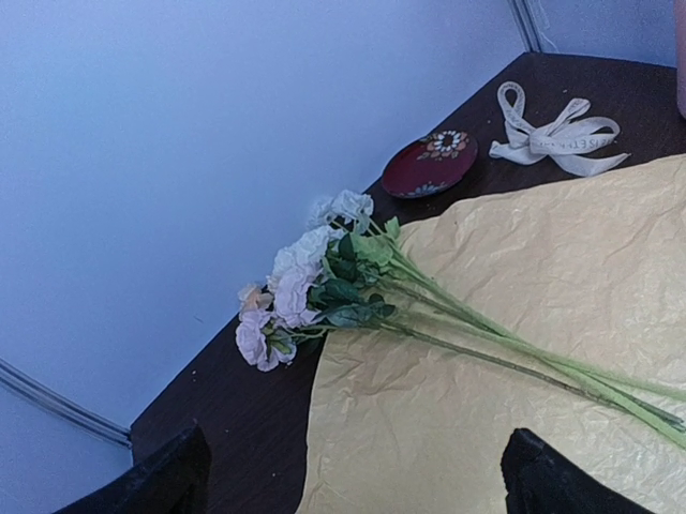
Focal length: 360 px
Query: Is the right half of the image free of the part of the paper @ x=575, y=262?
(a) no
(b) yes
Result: (a) no
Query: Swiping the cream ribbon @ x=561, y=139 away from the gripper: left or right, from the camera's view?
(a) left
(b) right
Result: (b) right
